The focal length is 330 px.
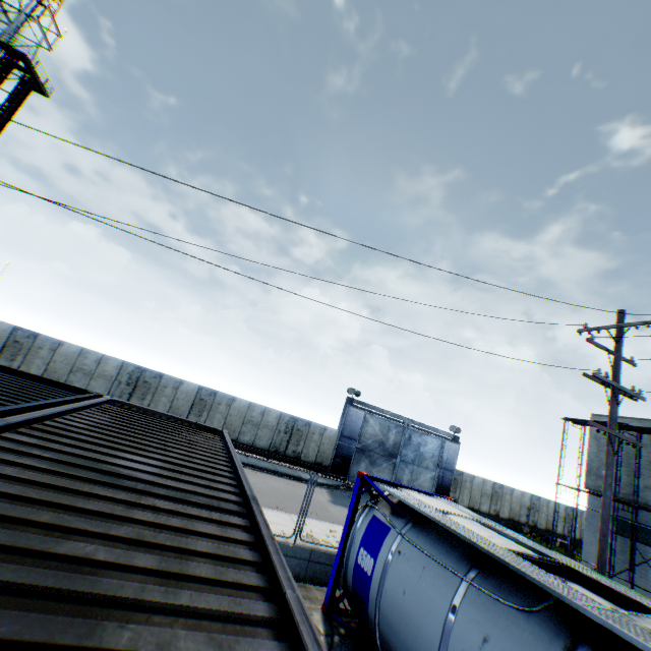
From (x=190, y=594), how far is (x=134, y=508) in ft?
3.66

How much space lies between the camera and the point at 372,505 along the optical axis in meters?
7.50

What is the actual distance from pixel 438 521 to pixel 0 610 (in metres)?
5.75

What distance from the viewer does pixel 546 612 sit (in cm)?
393

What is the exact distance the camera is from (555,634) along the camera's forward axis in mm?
3699

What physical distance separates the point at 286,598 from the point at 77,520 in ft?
4.60

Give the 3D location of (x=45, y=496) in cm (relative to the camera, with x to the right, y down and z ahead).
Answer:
(-190, 116, 221)

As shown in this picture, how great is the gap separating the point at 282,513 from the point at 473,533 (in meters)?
9.50

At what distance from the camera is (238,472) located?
13.7 feet

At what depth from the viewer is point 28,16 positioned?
29.8 meters

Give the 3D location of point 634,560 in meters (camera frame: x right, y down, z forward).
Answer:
(17.53, 13.37, 18.48)

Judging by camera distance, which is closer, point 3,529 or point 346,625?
point 3,529

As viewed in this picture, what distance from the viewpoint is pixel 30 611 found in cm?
133

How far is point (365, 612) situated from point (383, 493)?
2112mm

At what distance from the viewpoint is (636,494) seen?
1883 cm

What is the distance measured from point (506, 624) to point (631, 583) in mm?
22215

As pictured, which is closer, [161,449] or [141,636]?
[141,636]

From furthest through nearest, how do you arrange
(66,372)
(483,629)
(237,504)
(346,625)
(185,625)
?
(66,372) → (346,625) → (483,629) → (237,504) → (185,625)

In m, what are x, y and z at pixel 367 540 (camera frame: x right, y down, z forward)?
(0.89, 4.55, 6.88)

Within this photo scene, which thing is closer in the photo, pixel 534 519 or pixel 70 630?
pixel 70 630

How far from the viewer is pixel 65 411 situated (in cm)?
444

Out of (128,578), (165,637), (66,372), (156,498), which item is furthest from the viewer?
(66,372)

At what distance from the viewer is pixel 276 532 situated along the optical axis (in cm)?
1080
